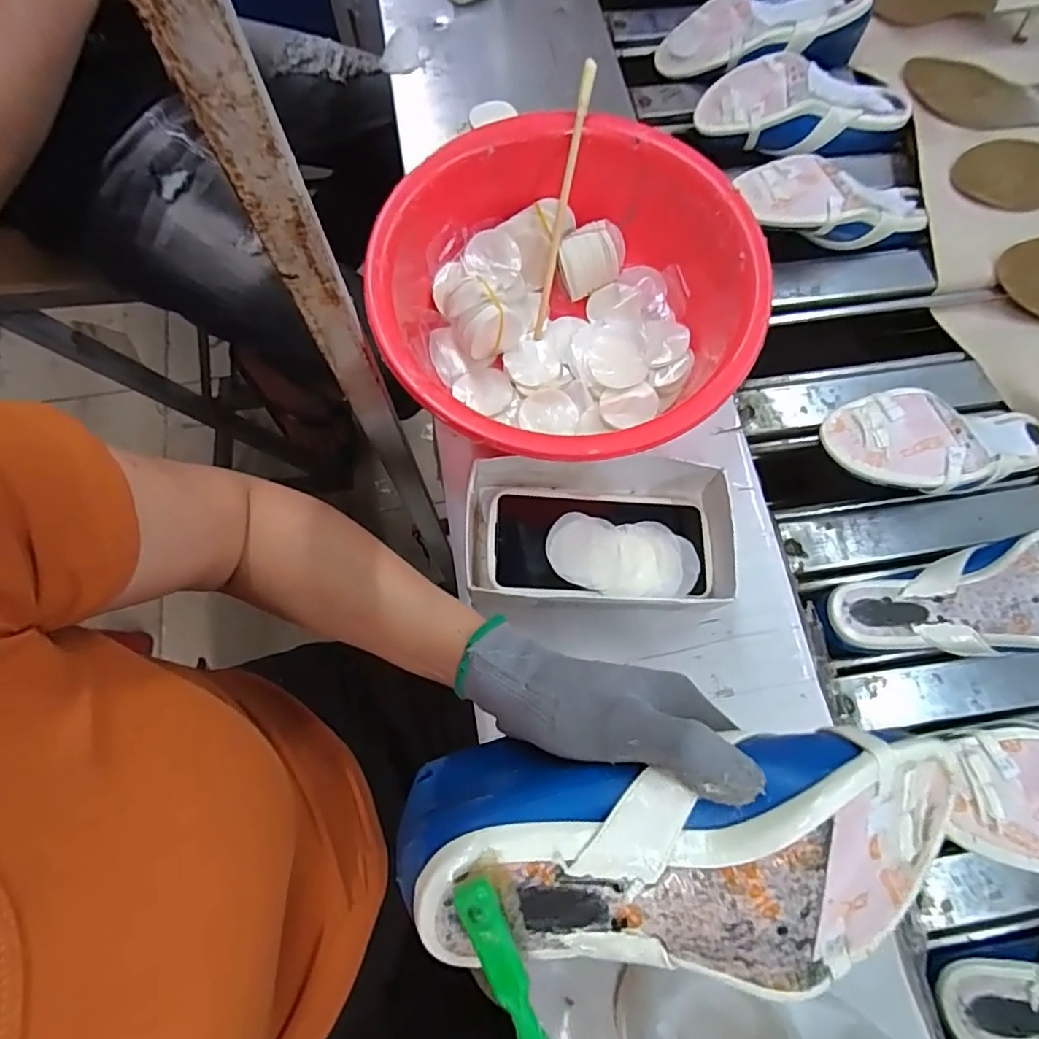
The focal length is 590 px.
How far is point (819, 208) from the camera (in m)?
0.546
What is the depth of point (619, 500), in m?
0.418
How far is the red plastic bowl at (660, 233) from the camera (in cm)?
45.9
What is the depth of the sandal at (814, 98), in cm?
62.9
